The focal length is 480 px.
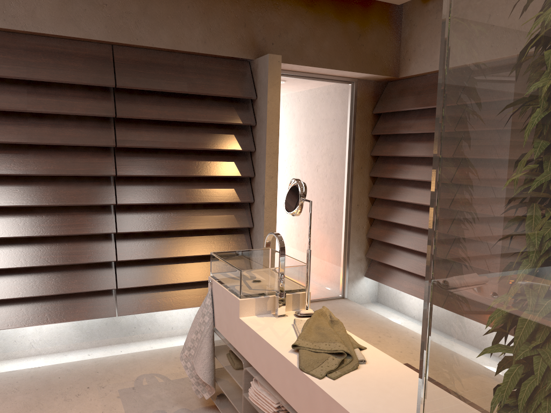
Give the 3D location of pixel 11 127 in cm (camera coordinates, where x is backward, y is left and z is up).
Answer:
(-285, 158, 47)

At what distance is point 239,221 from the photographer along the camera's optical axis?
139 inches

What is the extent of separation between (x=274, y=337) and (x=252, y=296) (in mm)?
279

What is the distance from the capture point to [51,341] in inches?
126

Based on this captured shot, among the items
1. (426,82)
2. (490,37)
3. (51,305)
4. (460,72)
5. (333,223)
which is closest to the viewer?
(490,37)

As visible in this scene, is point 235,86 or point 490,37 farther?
point 235,86

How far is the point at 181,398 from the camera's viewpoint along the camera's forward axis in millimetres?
2547

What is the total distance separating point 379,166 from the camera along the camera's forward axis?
4323mm

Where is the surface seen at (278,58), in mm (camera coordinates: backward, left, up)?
(-3325, -21, 1033)

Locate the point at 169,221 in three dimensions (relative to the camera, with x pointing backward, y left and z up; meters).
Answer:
(-3.32, 0.74, -0.10)

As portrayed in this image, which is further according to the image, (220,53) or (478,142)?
(220,53)

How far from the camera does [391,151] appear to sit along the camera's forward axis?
412 cm

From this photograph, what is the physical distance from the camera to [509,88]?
84 cm

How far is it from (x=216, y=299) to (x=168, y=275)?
1142 millimetres

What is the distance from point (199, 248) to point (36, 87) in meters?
1.47

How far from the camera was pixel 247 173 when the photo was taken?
3512 millimetres

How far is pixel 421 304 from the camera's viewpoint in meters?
4.06

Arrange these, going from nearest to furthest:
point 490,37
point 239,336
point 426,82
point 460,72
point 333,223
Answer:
1. point 490,37
2. point 460,72
3. point 239,336
4. point 426,82
5. point 333,223

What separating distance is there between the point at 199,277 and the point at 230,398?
53.5 inches

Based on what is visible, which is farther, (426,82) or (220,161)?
(426,82)

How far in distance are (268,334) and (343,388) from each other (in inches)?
19.0

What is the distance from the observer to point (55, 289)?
303cm

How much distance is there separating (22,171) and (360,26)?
2.74m
